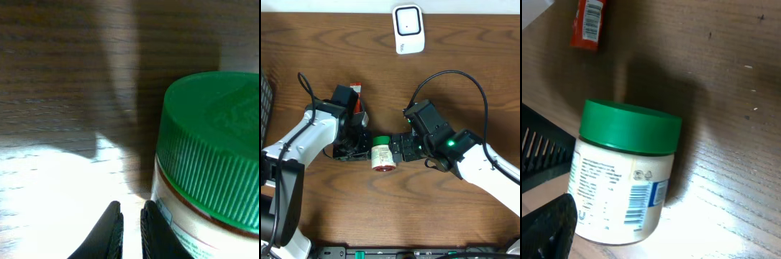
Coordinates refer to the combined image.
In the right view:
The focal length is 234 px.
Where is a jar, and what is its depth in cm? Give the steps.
Location: (625, 179)
Edge pixels: (572, 164), (667, 185)
Span in the image = √((667 - 572)² + (185 - 164)²) = 97 px
Real span ≈ 5.9 cm
Depth = focal length × real span / span in the image = 234 × 5.9 / 97 = 14.2 cm
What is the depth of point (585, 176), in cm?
13.3
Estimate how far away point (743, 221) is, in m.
0.17
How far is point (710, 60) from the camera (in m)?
0.18
